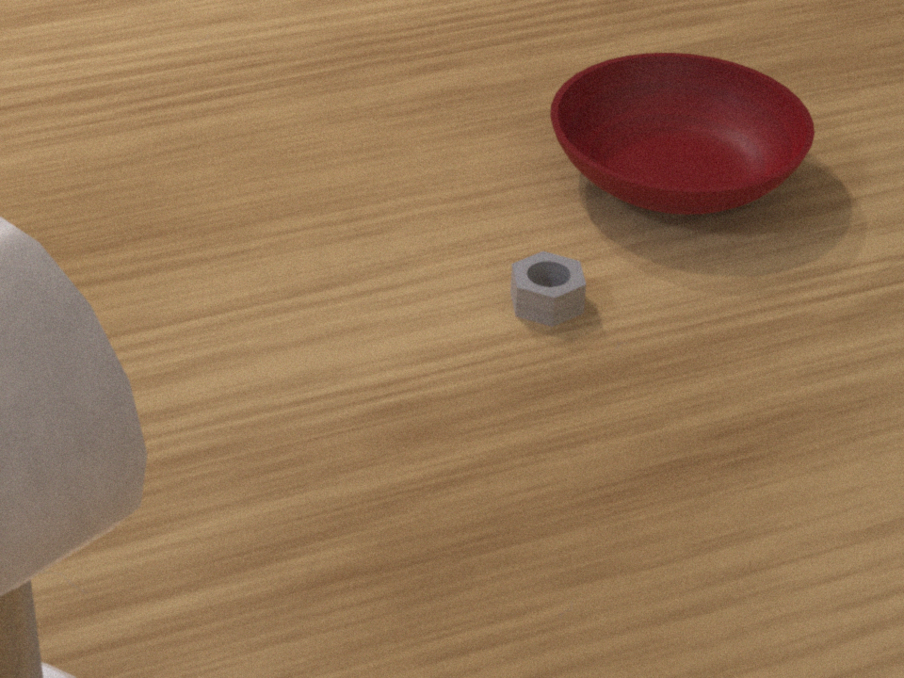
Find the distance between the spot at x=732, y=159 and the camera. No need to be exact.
87 centimetres

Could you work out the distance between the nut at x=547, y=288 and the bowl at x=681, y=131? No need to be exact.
14 centimetres

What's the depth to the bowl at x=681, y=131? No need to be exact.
88 centimetres

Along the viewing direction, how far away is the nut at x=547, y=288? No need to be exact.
78 centimetres

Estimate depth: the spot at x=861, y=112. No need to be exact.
91 centimetres

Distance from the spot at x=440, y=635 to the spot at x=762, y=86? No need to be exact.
32 centimetres

